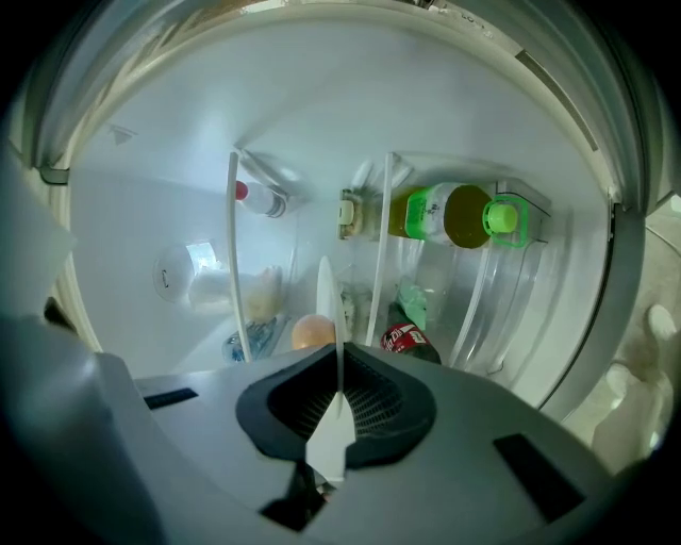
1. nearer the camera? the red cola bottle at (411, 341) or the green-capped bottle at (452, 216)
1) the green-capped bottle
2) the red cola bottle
1) the green-capped bottle
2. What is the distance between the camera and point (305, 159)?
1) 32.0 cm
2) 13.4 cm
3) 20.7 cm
3) 20.7 cm
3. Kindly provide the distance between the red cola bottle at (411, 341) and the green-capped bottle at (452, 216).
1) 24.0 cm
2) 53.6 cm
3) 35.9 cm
1) 24.0 cm
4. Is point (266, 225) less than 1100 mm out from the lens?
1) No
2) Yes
2) Yes
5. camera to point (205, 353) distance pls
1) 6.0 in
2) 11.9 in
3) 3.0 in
2) 11.9 in
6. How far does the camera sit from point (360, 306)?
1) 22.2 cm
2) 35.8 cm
2) 35.8 cm
